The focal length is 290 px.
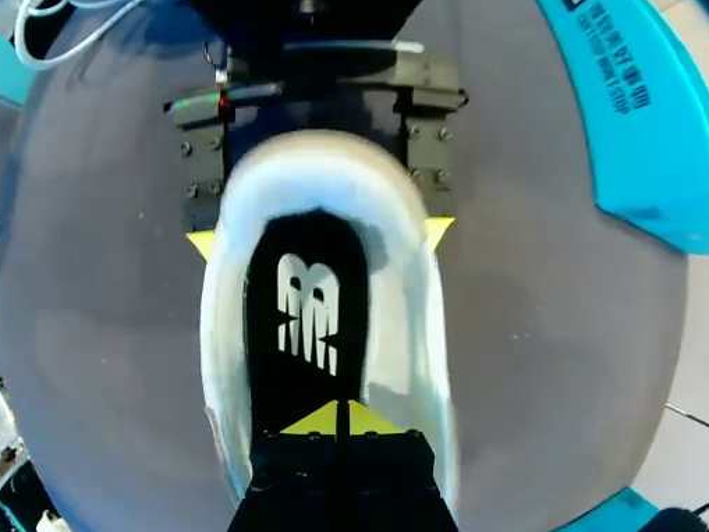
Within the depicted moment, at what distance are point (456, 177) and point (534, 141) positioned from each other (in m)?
0.09

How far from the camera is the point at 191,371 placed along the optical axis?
163 millimetres

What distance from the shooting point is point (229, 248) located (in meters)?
0.08

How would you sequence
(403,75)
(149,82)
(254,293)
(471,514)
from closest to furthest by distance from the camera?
(403,75), (254,293), (149,82), (471,514)

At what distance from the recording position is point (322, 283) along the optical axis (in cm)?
13.0

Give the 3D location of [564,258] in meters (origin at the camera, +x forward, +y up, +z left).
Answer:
(0.192, 0.011, -0.169)

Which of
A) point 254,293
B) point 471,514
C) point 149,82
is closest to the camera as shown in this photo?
point 254,293

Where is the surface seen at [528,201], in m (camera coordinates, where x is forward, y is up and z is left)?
(0.189, 0.051, -0.130)

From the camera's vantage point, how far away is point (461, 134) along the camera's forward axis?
183mm

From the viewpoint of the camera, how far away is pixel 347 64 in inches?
3.79

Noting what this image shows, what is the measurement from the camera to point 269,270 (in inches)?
4.84

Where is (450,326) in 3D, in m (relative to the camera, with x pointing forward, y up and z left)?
(0.181, -0.038, -0.063)

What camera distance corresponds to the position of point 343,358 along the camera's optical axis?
132 millimetres

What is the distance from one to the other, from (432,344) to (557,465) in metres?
0.28

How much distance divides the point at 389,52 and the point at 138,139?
7.21 inches

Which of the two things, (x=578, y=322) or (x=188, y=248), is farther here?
(x=578, y=322)

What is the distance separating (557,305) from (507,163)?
11.6 centimetres

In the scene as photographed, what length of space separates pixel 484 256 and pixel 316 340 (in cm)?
12.4

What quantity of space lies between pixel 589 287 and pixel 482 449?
165 mm

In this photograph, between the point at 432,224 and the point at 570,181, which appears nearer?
the point at 432,224

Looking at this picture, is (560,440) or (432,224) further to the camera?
(560,440)

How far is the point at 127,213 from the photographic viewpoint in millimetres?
158

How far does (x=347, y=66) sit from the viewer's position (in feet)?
0.32
